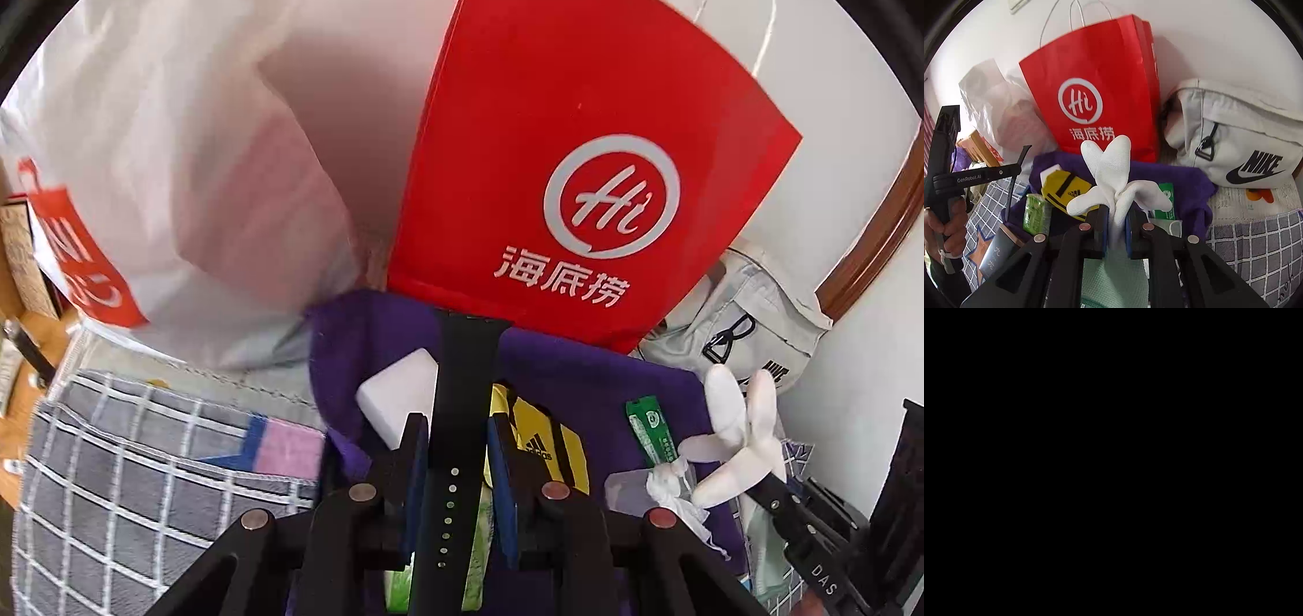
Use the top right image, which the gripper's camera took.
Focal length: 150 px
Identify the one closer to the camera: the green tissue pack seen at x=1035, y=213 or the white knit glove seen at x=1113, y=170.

The white knit glove.

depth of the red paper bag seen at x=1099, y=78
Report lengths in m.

0.182 m.

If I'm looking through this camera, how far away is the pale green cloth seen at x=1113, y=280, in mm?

79 mm.

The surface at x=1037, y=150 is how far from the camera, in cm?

32.1 cm.

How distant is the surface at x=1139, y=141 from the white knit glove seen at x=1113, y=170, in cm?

13.8 cm.

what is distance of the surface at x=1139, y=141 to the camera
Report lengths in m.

0.242 m.

